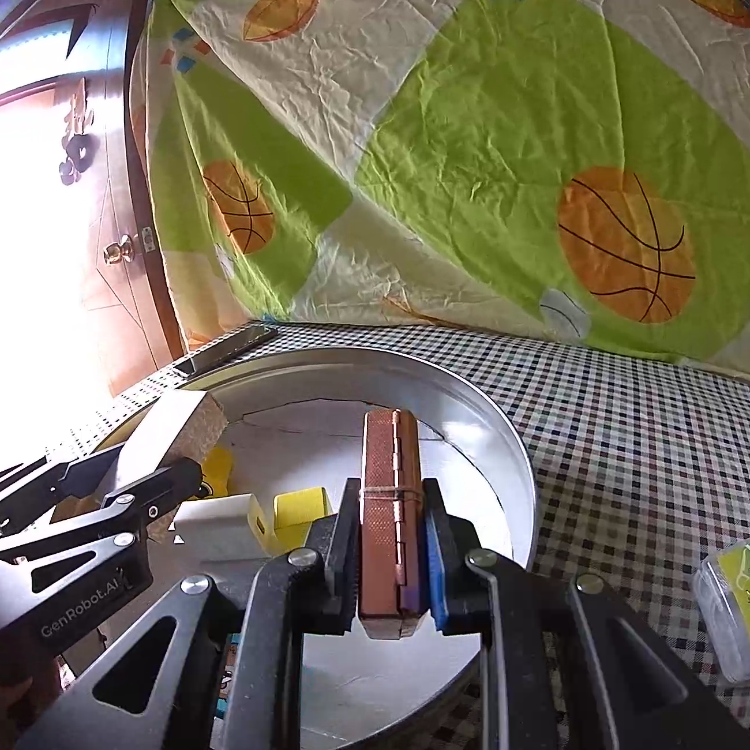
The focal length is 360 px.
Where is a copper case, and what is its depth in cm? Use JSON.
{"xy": [392, 595], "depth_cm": 8.0}
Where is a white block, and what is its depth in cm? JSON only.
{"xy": [212, 527], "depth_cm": 16.0}
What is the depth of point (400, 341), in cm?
43.4
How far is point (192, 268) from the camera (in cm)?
56.1
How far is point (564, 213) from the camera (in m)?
0.282
